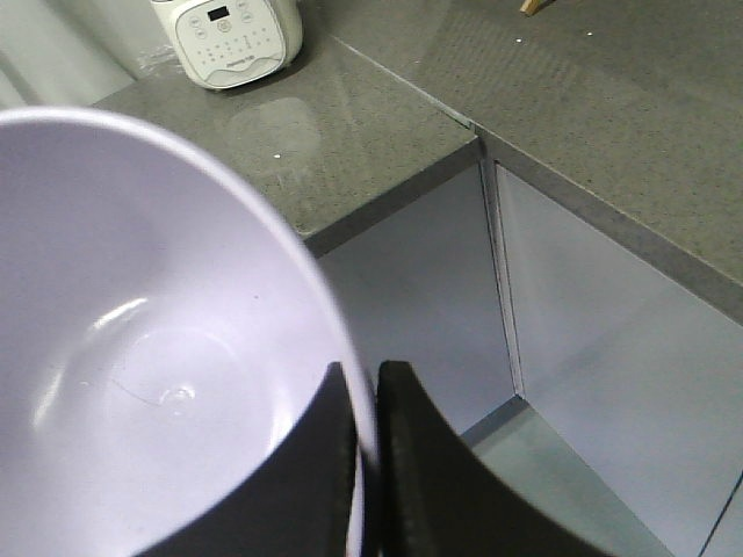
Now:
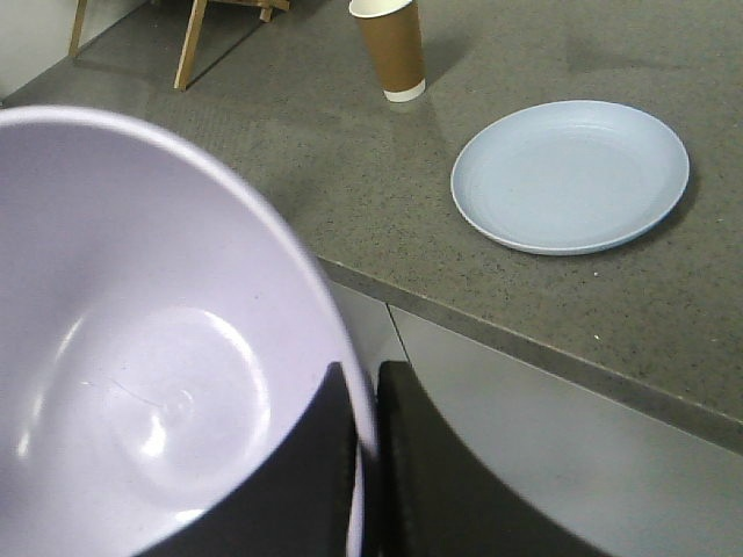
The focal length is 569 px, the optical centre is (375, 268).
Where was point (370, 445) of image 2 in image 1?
moved
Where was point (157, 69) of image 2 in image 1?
out of view
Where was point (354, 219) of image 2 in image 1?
out of view
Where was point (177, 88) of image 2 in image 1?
[522, 11]
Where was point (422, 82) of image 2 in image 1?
out of view
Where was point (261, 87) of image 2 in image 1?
[637, 28]
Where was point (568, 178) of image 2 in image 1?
out of view
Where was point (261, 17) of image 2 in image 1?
out of view
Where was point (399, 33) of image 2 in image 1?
out of view
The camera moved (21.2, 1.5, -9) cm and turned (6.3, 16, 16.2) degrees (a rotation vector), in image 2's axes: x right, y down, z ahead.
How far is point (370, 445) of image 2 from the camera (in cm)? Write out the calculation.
In image 1: it moved, so can't triangulate
Depth ≈ 9.7 cm
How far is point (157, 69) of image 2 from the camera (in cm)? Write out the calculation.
In image 1: out of view, so can't triangulate
Depth ≈ 105.7 cm
